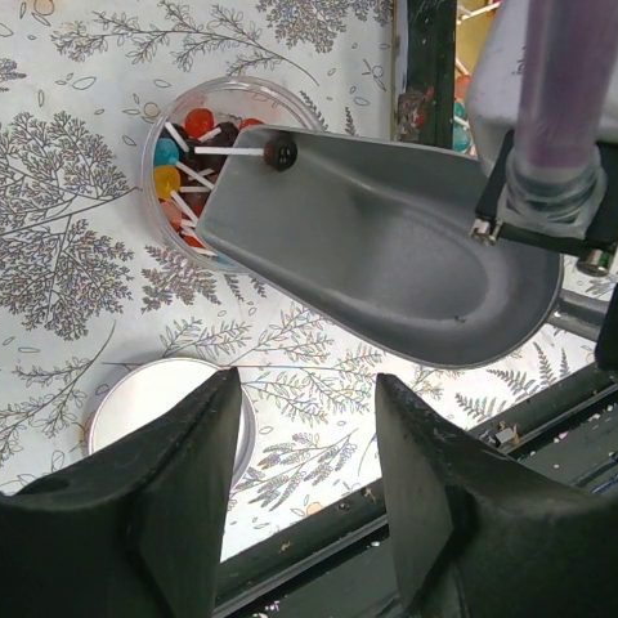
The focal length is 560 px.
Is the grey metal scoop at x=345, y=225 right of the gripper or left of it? right
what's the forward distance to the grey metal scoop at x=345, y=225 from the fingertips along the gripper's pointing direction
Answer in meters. 0.100 m
